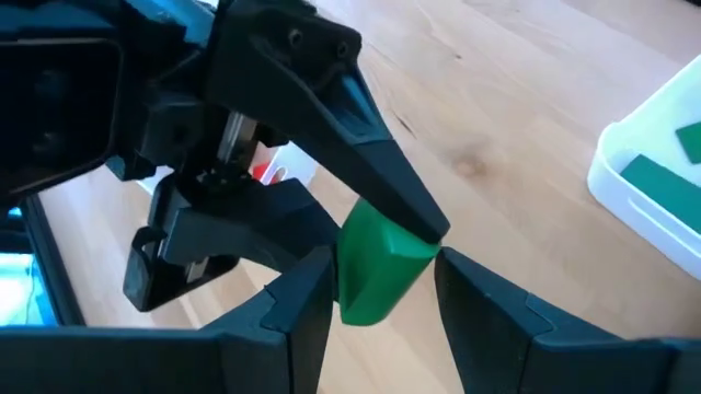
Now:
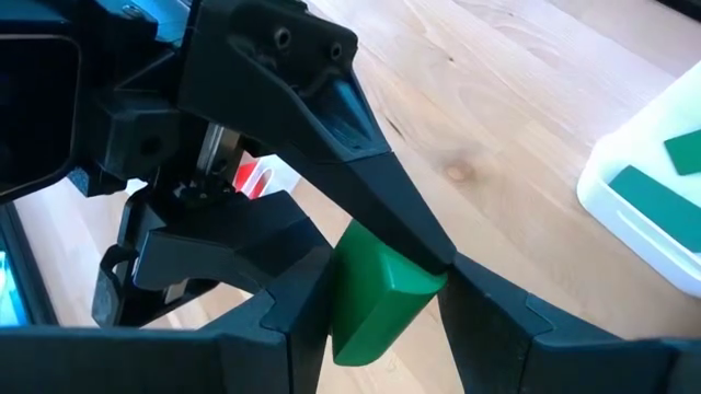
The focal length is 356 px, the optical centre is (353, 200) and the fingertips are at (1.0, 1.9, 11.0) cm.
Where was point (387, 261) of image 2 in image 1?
[388, 231]
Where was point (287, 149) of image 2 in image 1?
[300, 134]
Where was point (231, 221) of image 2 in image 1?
[249, 204]
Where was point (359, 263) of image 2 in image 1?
[363, 234]
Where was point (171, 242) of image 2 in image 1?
[197, 220]
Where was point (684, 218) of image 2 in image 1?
[698, 206]
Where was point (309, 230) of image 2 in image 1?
[319, 213]
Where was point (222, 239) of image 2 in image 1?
[242, 218]
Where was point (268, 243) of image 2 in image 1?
[281, 220]
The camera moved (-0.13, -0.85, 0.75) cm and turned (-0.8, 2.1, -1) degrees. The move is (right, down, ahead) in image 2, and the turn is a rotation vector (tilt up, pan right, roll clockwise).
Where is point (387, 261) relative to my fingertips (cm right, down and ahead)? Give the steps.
In image 1: (388, 231)
Lens distortion: small
Without the rotation = (388, 231) rotated by (0.8, -2.1, 1) degrees = (374, 226)
Shift in y = 226 - 261 = -35 px
Pixels from centre = 226 - 200 = 26 px
Depth = (focal length * move down - pixels from centre * move ahead) / shift = (356 * (-0.85) - 26 * 0.75) / (-35) = (-302.6 - 19.5) / (-35) = -322.1 / (-35) = 9.2 cm
Right of the camera = (x - centre x) * depth / focal length = (387 - 353) * 9.2 / 356 = 0.9 cm
Down from the camera = (y - centre y) * depth / focal length = (261 - 200) * 9.2 / 356 = 1.6 cm
From the fingertips = (right, down, depth) - fingertips = (0.9, 1.6, 9.2) - (1.0, 1.9, 11.0) = (-0.1, -0.3, -1.8) cm
Between the fingers? yes
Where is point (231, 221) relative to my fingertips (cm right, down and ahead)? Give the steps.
In image 1: (249, 204)
Lens distortion: small
Without the rotation = (249, 204) rotated by (0.8, -2.1, 1) degrees = (235, 197)
Shift in y = 197 - 221 = -24 px
Pixels from centre = 197 - 200 = -3 px
Depth = (focal length * move down - pixels from centre * move ahead) / shift = (356 * (-0.85) - (-3) * 0.75) / (-24) = (-302.6 - (-2.25)) / (-24) = -300.35 / (-24) = 12.5 cm
Right of the camera = (x - centre x) * depth / focal length = (231 - 353) * 12.5 / 356 = -4.3 cm
Down from the camera = (y - centre y) * depth / focal length = (221 - 200) * 12.5 / 356 = 0.7 cm
From the fingertips = (right, down, depth) - fingertips = (-4.3, 0.7, 12.5) - (1.0, 1.9, 11.0) = (-5.3, -1.2, 1.5) cm
Between the fingers? no
